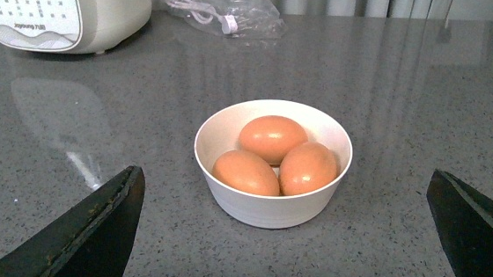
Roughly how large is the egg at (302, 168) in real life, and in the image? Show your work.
Real size ≈ 4.4 cm
Edges: (279, 176), (334, 158)
Apparent size = √((334 − 279)² + (176 − 158)²) = 58 px
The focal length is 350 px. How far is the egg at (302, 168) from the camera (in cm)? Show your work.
Distance = focal length × real size ÷ apparent size = 350 × 4.4 ÷ 58 = 26.6 cm
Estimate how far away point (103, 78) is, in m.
0.458
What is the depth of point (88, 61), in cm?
50.2
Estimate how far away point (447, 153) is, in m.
0.327
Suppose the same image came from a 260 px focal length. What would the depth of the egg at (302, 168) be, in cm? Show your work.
Distance = focal length × real size ÷ apparent size = 260 × 4.4 ÷ 58 = 19.7 cm
